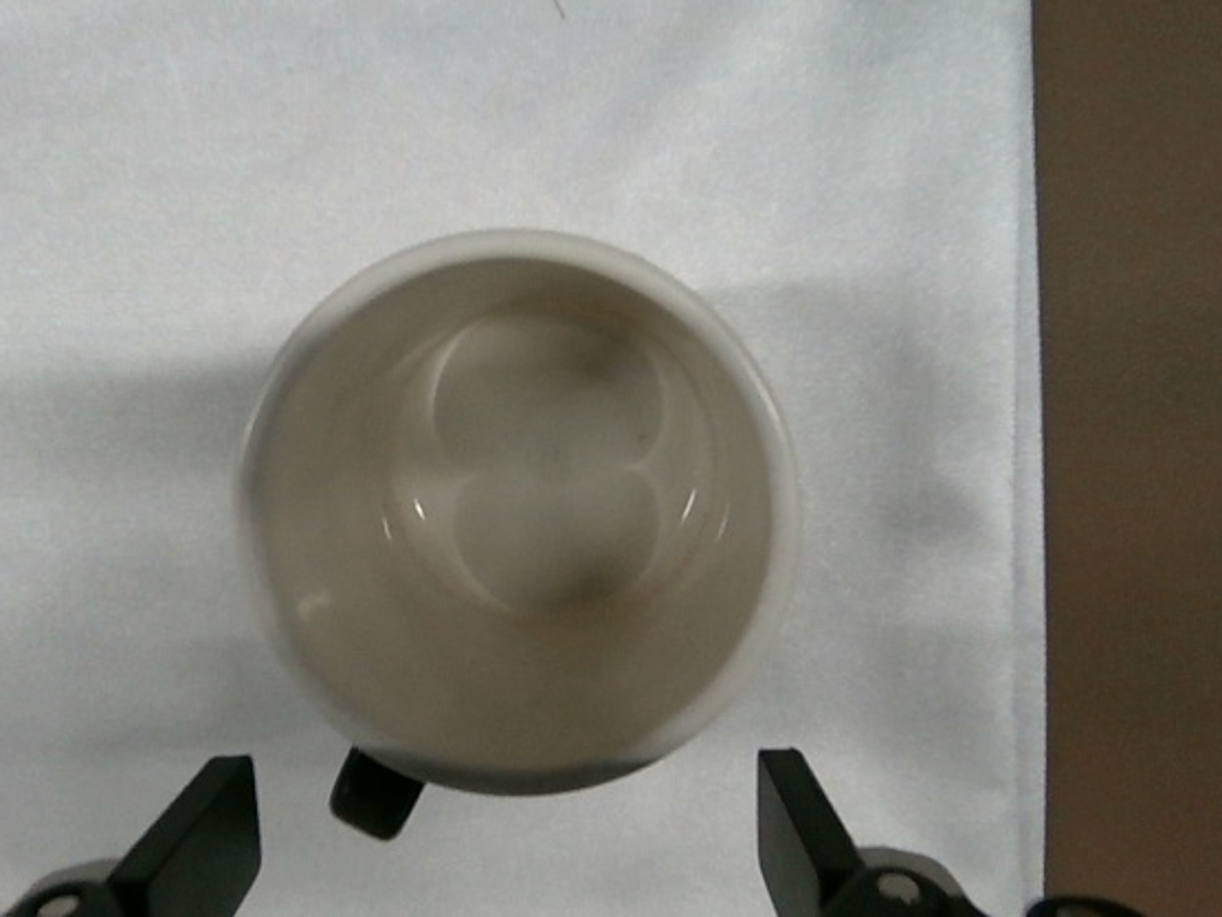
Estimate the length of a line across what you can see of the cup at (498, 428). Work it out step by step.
Real size ≈ 13.3 cm
Opposite edges: (444, 238), (599, 781)
Size in pixels = sqrt((599 - 444)^2 + (781 - 238)^2) = 565 px
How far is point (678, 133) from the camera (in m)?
0.214
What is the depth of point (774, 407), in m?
0.213
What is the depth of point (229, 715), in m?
0.232
